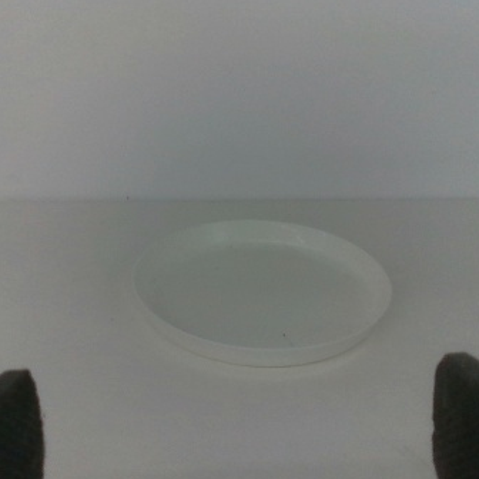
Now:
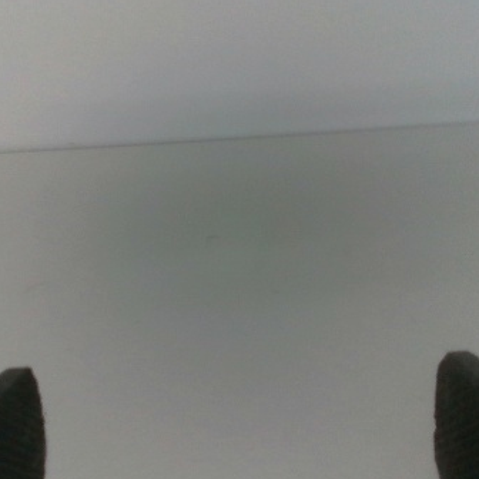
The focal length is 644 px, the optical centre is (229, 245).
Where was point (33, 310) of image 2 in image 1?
[74, 293]
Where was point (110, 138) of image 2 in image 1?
[165, 190]
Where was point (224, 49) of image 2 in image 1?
[273, 96]
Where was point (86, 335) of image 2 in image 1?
[125, 310]
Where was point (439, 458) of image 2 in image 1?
on the gripper
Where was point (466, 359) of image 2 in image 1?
on the gripper
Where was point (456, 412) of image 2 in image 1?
on the gripper
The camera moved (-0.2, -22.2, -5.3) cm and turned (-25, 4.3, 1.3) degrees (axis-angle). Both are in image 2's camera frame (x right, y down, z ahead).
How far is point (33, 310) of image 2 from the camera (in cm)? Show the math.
Match in image 1: (74, 293)
Lens distortion: small
Corrected for the turn = (74, 293) rotated by (25, -4.3, -1.3) degrees = (7, 3)
Shift in y = 3 - 310 = -307 px
Pixels from centre = 3 - 245 = -242 px
Depth = (focal length * move down - pixels from centre * move ahead) / shift = (644 * (-22.2) - (-242) * (-5.3)) / (-307) = (-14296.8 - 1282.6) / (-307) = -15579.4 / (-307) = 50.7 cm
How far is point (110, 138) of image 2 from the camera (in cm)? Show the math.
Match in image 1: (165, 190)
Lens distortion: small
Corrected for the turn = (165, 190) rotated by (25, -4.3, -1.3) degrees = (97, -125)
Shift in y = -125 - 138 = -263 px
Pixels from centre = -125 - 245 = -370 px
Depth = (focal length * move down - pixels from centre * move ahead) / shift = (644 * (-22.2) - (-370) * (-5.3)) / (-263) = (-14296.8 - 1961) / (-263) = -16257.8 / (-263) = 61.8 cm
